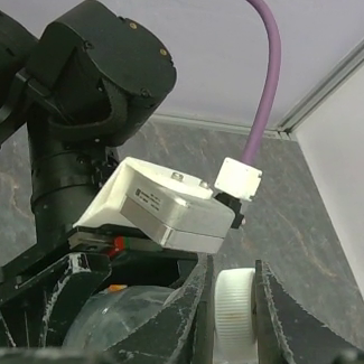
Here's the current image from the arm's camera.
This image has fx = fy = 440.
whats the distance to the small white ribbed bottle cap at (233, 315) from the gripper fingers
Roughly 17mm
